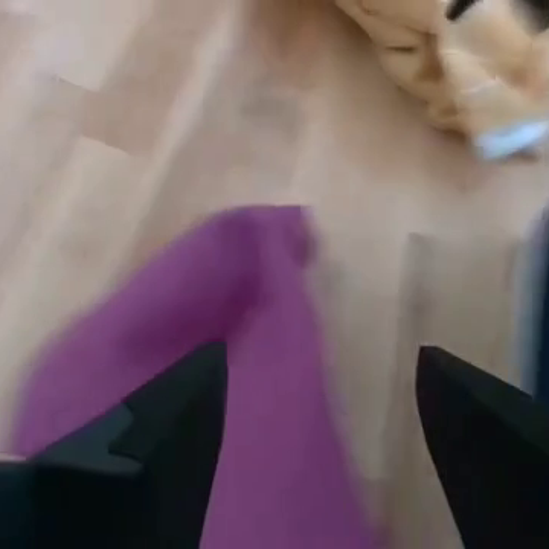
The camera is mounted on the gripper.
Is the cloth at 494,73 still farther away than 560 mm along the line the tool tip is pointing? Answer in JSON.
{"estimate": false}
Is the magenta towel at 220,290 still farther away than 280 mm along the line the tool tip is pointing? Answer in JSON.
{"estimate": false}
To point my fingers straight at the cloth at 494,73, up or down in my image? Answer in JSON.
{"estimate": "up"}
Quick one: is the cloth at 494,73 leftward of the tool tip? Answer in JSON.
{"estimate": false}
